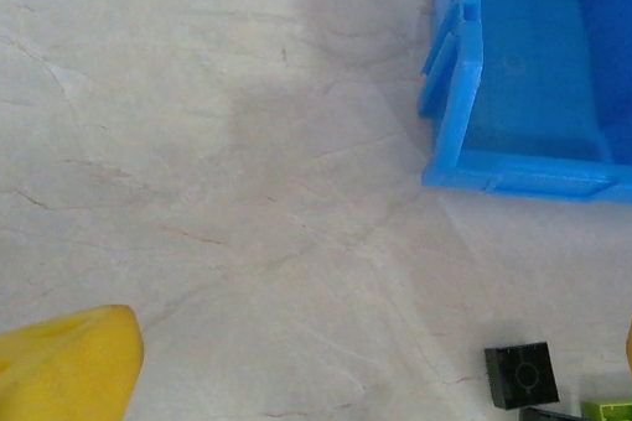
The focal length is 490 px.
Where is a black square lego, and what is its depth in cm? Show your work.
Position in the image: (519, 369)
Opposite edges: (490, 380), (551, 371)
Span in pixels = √((551 − 490)² + (380 − 371)²) = 62 px
True span ≈ 3.5 cm
Depth = focal length × true span ÷ span in pixels = 490 × 3.5 ÷ 62 = 27.7 cm
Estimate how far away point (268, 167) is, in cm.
31.7
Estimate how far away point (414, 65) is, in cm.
36.4
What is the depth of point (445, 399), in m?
0.280
